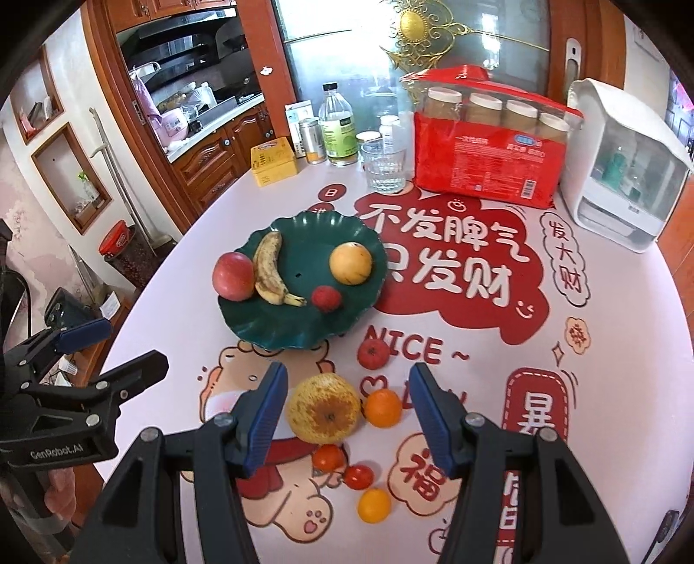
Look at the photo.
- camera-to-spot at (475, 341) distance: 29 cm
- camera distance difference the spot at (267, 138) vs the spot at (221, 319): 124 cm
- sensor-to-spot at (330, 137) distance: 50 cm
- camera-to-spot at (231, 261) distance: 32 cm
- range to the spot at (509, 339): 28 cm
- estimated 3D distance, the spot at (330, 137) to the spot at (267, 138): 147 cm
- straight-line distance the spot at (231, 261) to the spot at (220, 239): 20 cm
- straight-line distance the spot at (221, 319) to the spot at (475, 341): 34 cm
